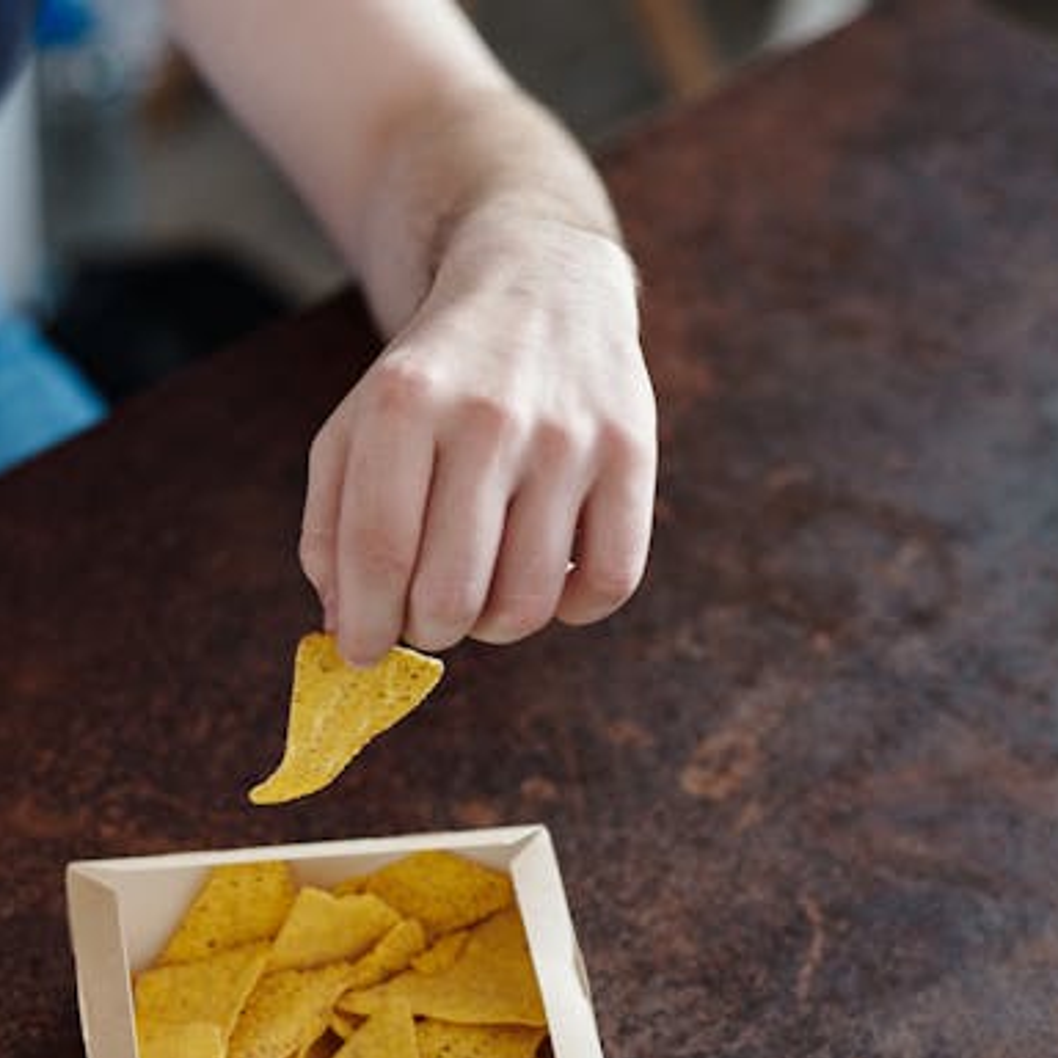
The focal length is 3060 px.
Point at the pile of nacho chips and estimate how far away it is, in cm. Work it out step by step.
Location: (337, 1018)
Endpoints: (139, 1051), (535, 984)
Size in pixels = √((535 − 139)² + (1051 − 984)²) = 402 px
Actual size ≈ 11.4 cm
Distance = focal length × actual size / size in pixels = 3060 × 11.4 / 402 = 86.8 cm
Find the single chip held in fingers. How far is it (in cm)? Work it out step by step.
Location: (340, 712)
Endpoints: (252, 800), (406, 648)
Size in pixels = √((406 − 252)² + (800 − 648)²) = 216 px
Actual size ≈ 6.3 cm
Distance = focal length × actual size / size in pixels = 3060 × 6.3 / 216 = 89.2 cm
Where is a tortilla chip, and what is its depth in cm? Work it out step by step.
Location: (469, 982)
Endpoints: (340, 1007), (533, 971)
Size in pixels = √((533 − 340)² + (1007 − 971)²) = 196 px
Actual size ≈ 5.6 cm
Distance = focal length × actual size / size in pixels = 3060 × 5.6 / 196 = 87.4 cm
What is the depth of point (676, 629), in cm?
101.7
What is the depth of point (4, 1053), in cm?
89.0
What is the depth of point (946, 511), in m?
1.060
